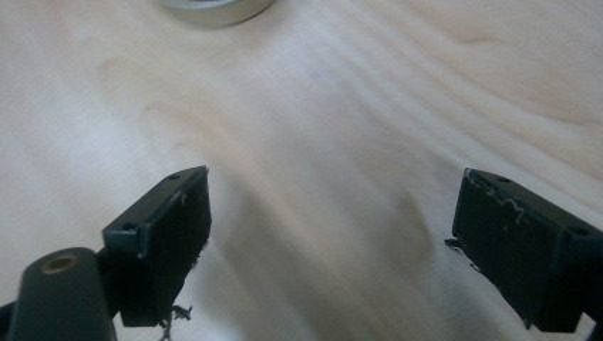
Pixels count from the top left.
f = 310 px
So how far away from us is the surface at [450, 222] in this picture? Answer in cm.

In camera coordinates, the surface at [450, 222] has a depth of 11.5 cm.

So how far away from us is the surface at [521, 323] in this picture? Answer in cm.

In camera coordinates, the surface at [521, 323] has a depth of 10.6 cm.

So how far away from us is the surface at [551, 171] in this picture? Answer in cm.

In camera coordinates, the surface at [551, 171] has a depth of 12.0 cm.

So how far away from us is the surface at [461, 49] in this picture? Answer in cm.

In camera coordinates, the surface at [461, 49] has a depth of 13.3 cm.

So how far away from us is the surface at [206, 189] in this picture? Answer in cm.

In camera coordinates, the surface at [206, 189] has a depth of 10.4 cm.

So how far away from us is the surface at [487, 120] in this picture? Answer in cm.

In camera coordinates, the surface at [487, 120] has a depth of 12.5 cm.

